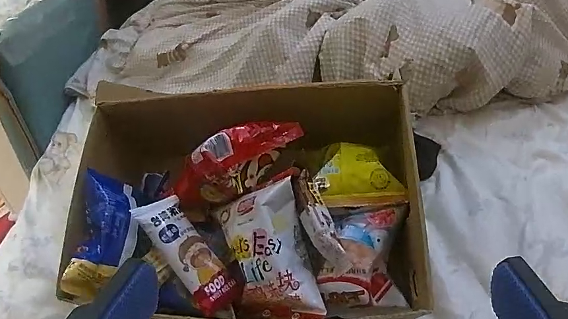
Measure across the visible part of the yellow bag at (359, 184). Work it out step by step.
Physical span: about 5.2 cm
Endpoints: (358, 144), (360, 206)
Apparent span = sqrt((360 - 358)^2 + (206 - 144)^2) = 62 px
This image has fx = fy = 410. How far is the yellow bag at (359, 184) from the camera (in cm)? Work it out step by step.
Depth = focal length * physical span / apparent span = 410 * 5.2 / 62 = 34.4 cm
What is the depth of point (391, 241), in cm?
31.4
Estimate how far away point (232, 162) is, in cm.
30.6
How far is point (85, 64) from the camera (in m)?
0.756
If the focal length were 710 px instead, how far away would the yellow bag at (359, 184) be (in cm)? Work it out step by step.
Depth = focal length * physical span / apparent span = 710 * 5.2 / 62 = 59.5 cm
